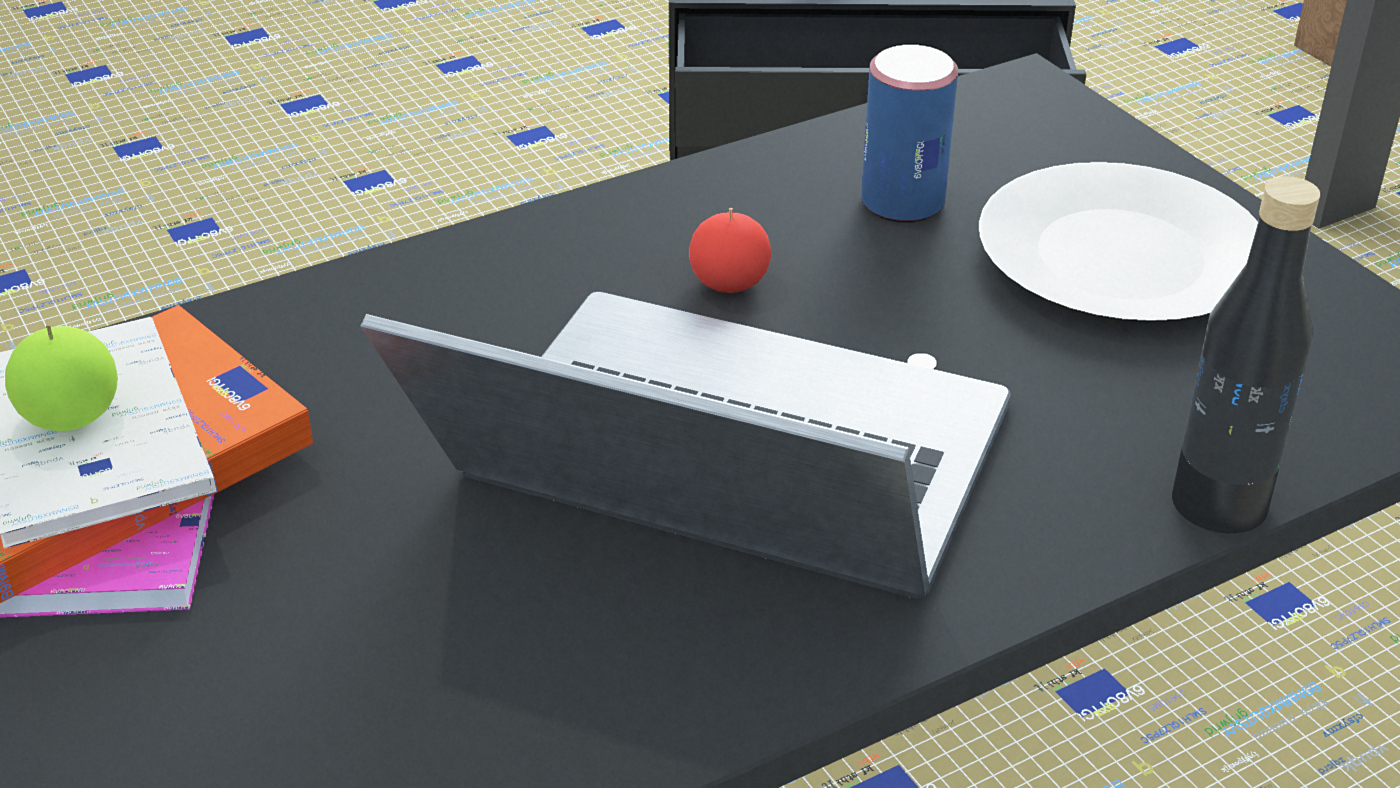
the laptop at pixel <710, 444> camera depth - 1.01 m
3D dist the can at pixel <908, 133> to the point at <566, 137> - 2.06 m
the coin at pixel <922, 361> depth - 1.30 m
